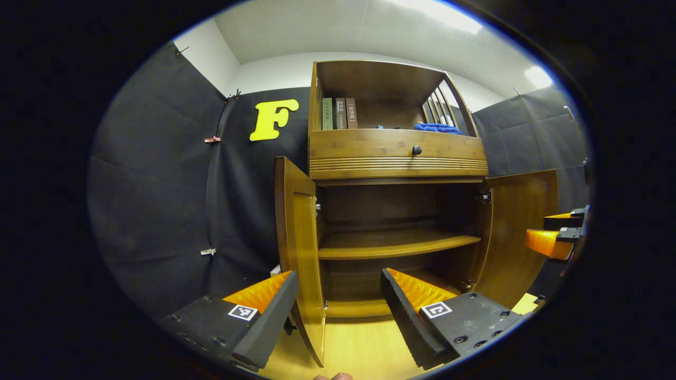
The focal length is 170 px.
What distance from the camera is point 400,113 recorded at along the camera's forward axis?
805 mm

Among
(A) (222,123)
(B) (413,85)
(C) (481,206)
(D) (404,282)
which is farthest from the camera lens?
(A) (222,123)

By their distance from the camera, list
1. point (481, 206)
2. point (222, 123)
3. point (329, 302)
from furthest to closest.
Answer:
point (222, 123) > point (329, 302) > point (481, 206)

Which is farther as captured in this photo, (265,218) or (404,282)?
(265,218)

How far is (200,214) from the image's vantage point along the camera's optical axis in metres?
0.668

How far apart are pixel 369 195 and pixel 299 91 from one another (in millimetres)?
891

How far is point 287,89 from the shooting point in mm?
902

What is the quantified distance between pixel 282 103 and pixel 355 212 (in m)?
0.860

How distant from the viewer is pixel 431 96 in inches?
25.76

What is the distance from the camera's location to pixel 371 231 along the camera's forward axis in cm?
69.6

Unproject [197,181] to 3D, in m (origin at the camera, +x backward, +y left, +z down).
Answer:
(-0.656, 0.728, -0.068)

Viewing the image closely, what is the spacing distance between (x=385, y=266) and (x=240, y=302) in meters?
0.807

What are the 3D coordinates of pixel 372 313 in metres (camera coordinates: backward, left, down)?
(-0.431, -0.122, 0.470)

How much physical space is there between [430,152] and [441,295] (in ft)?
1.431

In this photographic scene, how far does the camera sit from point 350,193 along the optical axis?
2.460 feet

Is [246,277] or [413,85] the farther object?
[246,277]

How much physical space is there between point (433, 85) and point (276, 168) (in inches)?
35.52

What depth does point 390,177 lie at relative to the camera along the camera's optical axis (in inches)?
16.56

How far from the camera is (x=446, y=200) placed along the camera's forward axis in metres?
0.642

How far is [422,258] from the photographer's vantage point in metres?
0.740

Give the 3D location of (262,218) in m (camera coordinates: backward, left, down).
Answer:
(-0.833, 0.397, 0.154)

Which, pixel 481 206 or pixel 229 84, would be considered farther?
pixel 229 84

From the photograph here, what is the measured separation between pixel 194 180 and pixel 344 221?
0.800 metres
